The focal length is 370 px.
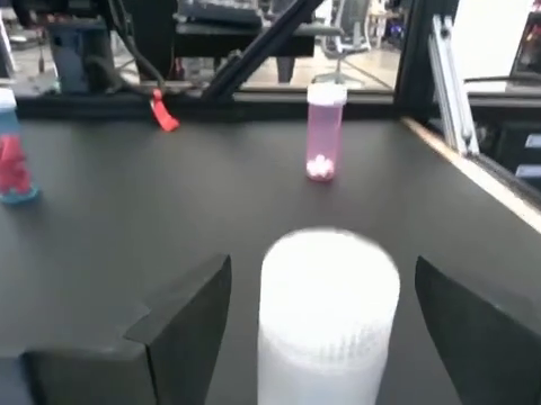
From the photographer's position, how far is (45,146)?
0.310m

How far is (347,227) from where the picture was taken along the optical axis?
0.693ft

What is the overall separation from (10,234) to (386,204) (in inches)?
8.58

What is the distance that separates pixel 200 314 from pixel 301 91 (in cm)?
39.0

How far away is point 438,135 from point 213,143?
22.0 cm

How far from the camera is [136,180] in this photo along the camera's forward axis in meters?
0.260

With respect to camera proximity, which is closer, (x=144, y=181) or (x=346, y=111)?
(x=144, y=181)

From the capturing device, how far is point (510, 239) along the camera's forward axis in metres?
0.202

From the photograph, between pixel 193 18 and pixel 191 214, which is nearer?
pixel 191 214

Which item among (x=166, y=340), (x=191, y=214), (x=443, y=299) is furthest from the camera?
(x=191, y=214)

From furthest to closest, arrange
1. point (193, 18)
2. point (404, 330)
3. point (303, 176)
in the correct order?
point (193, 18) → point (303, 176) → point (404, 330)

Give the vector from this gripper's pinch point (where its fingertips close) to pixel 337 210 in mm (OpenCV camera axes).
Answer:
(26, -15, 119)

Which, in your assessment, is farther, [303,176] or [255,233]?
[303,176]

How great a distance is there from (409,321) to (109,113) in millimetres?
349

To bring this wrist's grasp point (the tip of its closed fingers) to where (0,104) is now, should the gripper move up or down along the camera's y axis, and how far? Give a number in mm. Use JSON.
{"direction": "up", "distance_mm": 74}

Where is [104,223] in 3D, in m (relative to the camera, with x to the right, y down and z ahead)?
(-0.094, 0.012, 0.213)

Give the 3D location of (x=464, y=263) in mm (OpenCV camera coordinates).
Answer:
(101, 32, 182)

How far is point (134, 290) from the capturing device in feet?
0.544

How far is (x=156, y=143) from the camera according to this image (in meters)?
0.321

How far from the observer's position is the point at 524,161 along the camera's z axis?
42.4 centimetres

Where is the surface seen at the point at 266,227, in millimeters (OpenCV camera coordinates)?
(-2, 15, 211)

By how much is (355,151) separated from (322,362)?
26.0 cm

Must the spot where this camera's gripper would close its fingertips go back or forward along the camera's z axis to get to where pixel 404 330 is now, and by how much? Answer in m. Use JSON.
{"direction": "forward", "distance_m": 0.037}

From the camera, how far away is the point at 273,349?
82 millimetres

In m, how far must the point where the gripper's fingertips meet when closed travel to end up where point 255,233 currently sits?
0.100

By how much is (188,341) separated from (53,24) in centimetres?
38.8

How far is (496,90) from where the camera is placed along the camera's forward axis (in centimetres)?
45.6
